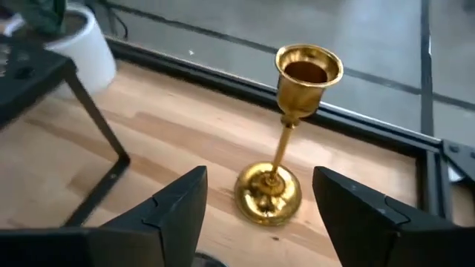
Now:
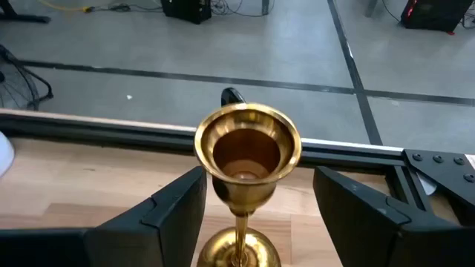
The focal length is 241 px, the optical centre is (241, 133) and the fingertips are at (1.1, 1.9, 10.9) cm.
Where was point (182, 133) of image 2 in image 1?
[243, 82]
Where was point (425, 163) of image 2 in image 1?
[460, 155]
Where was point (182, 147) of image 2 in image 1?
[241, 93]
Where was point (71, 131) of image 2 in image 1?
[159, 62]
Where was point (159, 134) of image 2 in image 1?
[225, 79]
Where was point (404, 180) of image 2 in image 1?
[432, 165]
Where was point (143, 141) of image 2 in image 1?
[212, 81]
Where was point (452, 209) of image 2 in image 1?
[472, 200]
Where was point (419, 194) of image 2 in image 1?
[442, 179]
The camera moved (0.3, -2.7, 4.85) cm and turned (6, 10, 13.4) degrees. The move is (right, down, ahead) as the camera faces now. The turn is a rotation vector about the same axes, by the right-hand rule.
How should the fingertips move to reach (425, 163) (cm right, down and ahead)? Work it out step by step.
Match in image 1: (460, 155)
Lens distortion: small
Without the rotation = (460, 155) rotated by (-6, -10, -13.4) degrees = (396, 135)
Disparity in x = 396 - 425 = -29 px
Pixels from centre = 396 - 241 = 155 px
Depth = (focal length * move right - pixels from centre * move ahead) / disparity = (241 * 0.3 - 155 * 4.85) / (-29) = (72.3 - 751.75) / (-29) = -679.45 / (-29) = 23.4 cm
Right of the camera = (x - centre x) * depth / focal length = (425 - 241) * 23.4 / 241 = 17.9 cm
Down from the camera = (y - centre y) * depth / focal length = (163 - 133) * 23.4 / 241 = 2.9 cm
From the fingertips = (right, down, depth) - fingertips = (17.9, 2.9, 23.4) - (1.1, 1.9, 10.9) = (16.8, 1.0, 12.5) cm
Is that point where the fingertips would close? no
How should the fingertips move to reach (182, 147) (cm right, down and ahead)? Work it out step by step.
Match in image 1: (241, 93)
Lens distortion: small
Without the rotation = (241, 93) rotated by (-6, -10, -13.4) degrees = (193, 124)
Disparity in y = 124 - 147 = -23 px
Pixels from centre = 124 - 133 = -9 px
Depth = (focal length * move down - pixels from centre * move ahead) / disparity = (241 * (-2.7) - (-9) * 4.85) / (-23) = (-650.7 - (-43.65)) / (-23) = -607.05 / (-23) = 26.4 cm
Right of the camera = (x - centre x) * depth / focal length = (182 - 241) * 26.4 / 241 = -6.5 cm
Down from the camera = (y - centre y) * depth / focal length = (147 - 133) * 26.4 / 241 = 1.5 cm
From the fingertips = (right, down, depth) - fingertips = (-6.5, 1.5, 26.4) - (1.1, 1.9, 10.9) = (-7.6, -0.4, 15.5) cm
Is that point where the fingertips would close? no
